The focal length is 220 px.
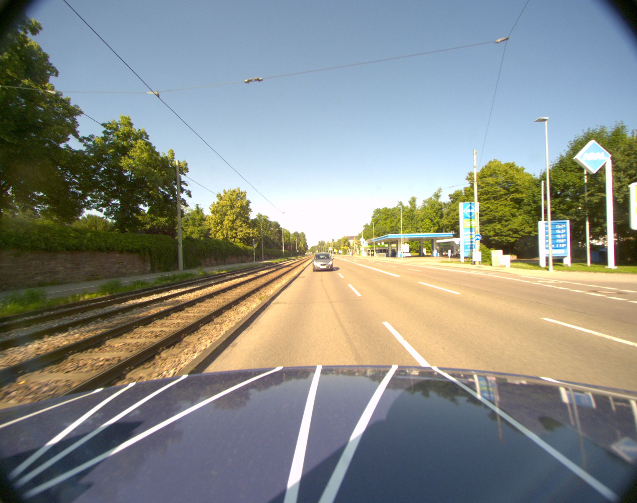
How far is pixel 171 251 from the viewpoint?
1988 centimetres

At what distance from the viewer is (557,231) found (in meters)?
16.4

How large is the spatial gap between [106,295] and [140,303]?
1656 millimetres

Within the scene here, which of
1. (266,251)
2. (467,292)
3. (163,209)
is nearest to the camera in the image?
(467,292)

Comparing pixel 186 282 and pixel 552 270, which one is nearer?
pixel 186 282

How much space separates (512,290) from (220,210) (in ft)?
152

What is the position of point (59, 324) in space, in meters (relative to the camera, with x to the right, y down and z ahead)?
(-7.23, 1.94, 6.21)

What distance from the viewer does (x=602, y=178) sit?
14.3 metres

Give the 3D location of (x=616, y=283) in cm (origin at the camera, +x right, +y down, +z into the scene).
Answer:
(1494, 149, 1126)

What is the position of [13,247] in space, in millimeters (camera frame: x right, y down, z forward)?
(-13522, -282, 9874)

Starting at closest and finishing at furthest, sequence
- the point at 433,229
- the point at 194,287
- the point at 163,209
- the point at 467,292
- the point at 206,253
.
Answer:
the point at 467,292, the point at 194,287, the point at 163,209, the point at 206,253, the point at 433,229

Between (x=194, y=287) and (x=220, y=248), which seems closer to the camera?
(x=194, y=287)

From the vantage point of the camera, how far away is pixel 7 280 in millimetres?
9793

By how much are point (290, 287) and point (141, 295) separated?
673 cm

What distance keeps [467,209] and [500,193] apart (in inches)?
550

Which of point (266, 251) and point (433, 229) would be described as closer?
point (266, 251)

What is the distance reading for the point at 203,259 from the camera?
2592 centimetres

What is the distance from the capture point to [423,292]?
894 cm

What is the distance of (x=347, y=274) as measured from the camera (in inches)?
665

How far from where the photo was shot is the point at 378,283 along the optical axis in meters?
11.9

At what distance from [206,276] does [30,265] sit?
26.1 ft

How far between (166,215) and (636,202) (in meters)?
36.9

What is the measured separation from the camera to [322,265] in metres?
19.6
